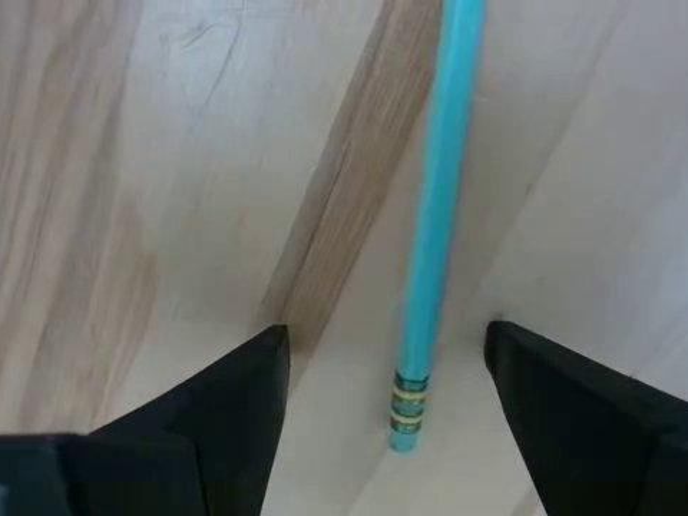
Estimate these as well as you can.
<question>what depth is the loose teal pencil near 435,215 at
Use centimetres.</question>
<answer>9 centimetres.</answer>
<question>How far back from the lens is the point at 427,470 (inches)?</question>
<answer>4 inches.</answer>
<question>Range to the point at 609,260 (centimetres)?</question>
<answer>10 centimetres.</answer>
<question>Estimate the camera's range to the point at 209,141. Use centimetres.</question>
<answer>9 centimetres.</answer>
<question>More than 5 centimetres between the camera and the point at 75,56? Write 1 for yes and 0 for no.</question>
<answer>1</answer>
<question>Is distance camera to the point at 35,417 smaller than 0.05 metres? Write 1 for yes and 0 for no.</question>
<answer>0</answer>
